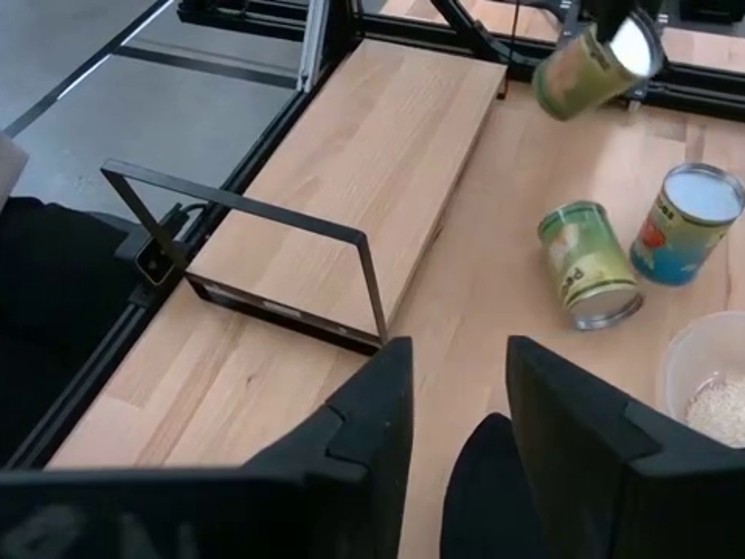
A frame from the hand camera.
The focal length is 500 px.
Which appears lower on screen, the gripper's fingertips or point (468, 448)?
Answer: point (468, 448)
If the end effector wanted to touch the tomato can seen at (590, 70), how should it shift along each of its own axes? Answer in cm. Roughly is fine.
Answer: right 14 cm / up 7 cm / forward 39 cm
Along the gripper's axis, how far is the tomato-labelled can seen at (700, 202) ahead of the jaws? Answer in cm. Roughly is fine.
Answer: 32 cm
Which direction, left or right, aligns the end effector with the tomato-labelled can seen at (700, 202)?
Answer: right
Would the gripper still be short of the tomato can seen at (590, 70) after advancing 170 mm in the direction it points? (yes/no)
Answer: yes
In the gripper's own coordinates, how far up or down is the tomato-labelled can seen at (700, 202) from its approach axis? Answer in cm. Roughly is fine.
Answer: down 3 cm
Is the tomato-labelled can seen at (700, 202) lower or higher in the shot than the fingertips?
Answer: higher
